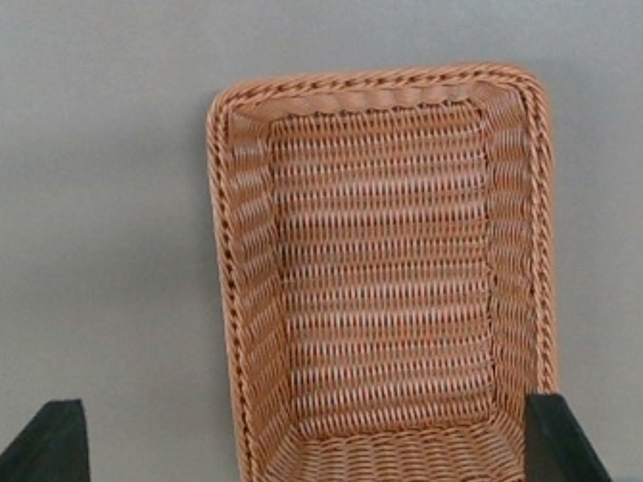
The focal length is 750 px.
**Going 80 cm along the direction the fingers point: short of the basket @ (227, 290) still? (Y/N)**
N

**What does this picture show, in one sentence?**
It shows an empty brown woven basket on a grey surface, viewed from above between the dark fingers of a gripper.

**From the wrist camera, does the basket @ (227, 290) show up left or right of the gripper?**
left

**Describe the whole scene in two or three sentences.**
An empty, woven brown basket with a rectangular shape and rounded corners sits on a plain grey surface, seen from above. Its rim has a braided edge, and its near end runs out of the bottom of the picture. Two dark gripper fingers show at the lower left and lower right.

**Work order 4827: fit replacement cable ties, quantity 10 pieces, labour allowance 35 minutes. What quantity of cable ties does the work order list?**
The work order lists 10 pieces.

